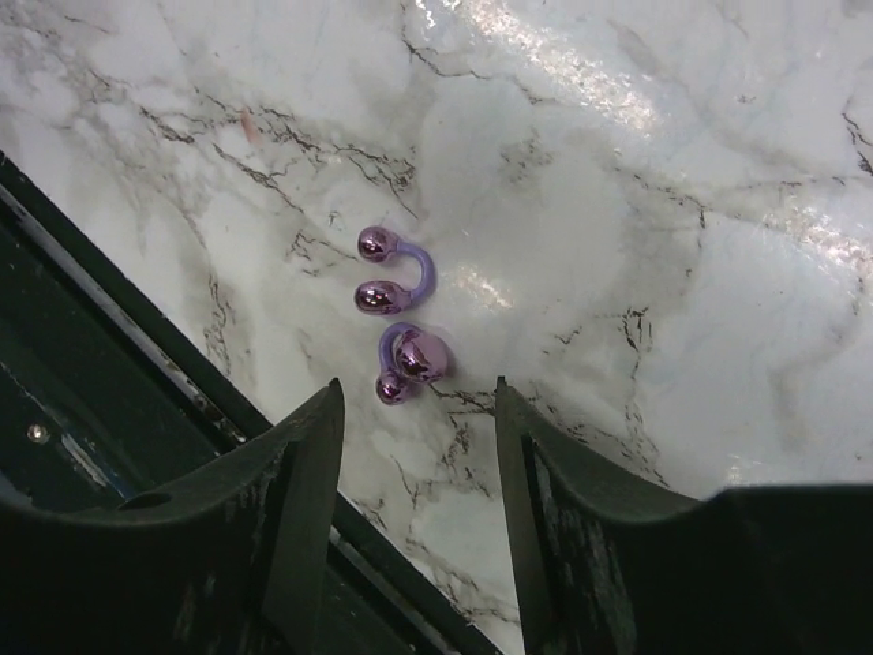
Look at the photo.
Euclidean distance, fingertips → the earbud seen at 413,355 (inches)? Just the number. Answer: 1.1
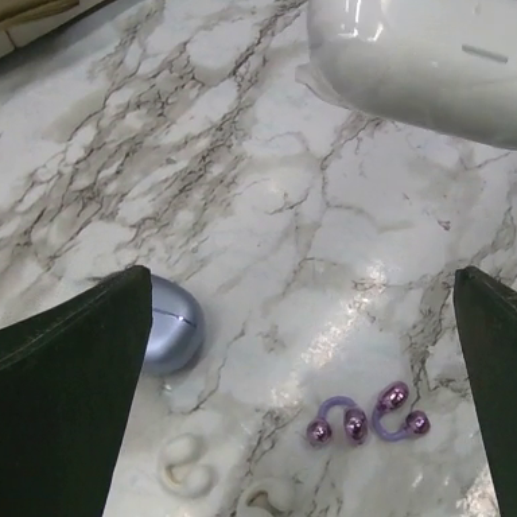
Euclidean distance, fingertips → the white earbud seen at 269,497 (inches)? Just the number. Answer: 5.8
